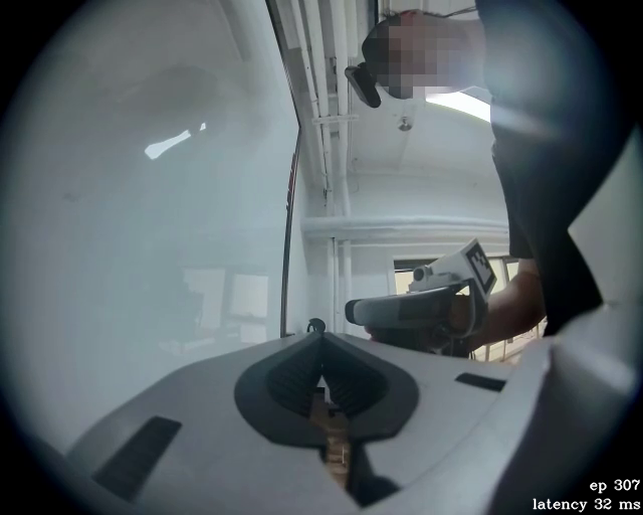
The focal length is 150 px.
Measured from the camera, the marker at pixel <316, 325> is 145cm away.
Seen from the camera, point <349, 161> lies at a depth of 217cm.
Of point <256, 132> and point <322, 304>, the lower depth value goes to point <256, 132>.
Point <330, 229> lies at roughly 173cm from the camera.
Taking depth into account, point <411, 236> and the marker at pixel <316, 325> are 177cm apart.
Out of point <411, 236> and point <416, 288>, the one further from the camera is point <411, 236>.
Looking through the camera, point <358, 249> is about 211cm away.
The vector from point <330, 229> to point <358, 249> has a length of 60cm.
